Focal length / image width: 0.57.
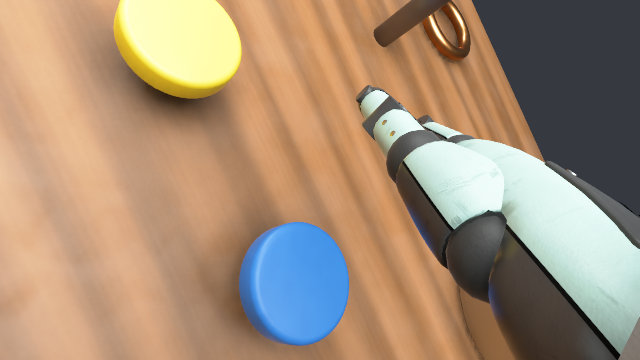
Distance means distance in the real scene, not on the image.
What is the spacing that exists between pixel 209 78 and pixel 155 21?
0.037 meters

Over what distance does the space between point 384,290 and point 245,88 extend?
0.187 meters

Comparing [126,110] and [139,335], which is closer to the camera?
[139,335]

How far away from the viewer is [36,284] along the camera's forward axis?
6.54 inches

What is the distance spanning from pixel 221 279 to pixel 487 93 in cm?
45.6

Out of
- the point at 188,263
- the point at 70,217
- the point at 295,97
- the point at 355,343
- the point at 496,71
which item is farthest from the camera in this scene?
the point at 496,71

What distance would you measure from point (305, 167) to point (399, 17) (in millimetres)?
188

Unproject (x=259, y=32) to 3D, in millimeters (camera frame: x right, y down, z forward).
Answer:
(-47, -114, 289)

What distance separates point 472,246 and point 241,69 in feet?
0.763

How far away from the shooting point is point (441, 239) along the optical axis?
0.080 metres

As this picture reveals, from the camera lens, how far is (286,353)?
231 mm

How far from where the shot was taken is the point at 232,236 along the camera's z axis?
23.0 centimetres

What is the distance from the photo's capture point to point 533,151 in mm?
567

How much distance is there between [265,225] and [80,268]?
10.4cm

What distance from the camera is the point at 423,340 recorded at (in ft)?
1.012

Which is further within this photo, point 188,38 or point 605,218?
point 188,38

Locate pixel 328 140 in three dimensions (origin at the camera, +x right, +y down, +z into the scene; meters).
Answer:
(0.007, -0.032, 0.303)

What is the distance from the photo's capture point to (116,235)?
0.191 meters

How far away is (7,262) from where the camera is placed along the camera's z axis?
16.2 centimetres

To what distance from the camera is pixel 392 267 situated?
0.309m

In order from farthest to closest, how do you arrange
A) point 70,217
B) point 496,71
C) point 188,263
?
1. point 496,71
2. point 188,263
3. point 70,217

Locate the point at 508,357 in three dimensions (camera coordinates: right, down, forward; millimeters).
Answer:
(165, 156, 328)

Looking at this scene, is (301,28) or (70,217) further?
(301,28)
